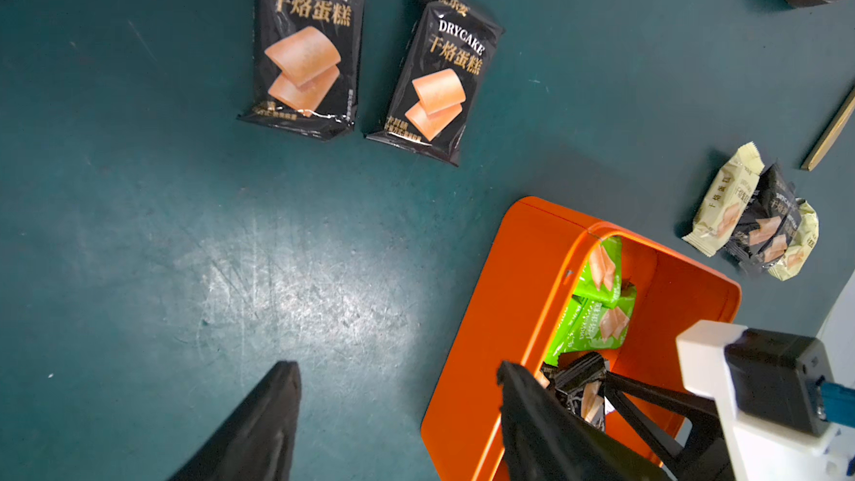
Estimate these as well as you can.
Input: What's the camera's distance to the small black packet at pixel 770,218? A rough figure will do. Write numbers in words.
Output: Twenty-nine centimetres.
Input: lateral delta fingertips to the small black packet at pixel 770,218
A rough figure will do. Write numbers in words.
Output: Right: thirty-three centimetres.
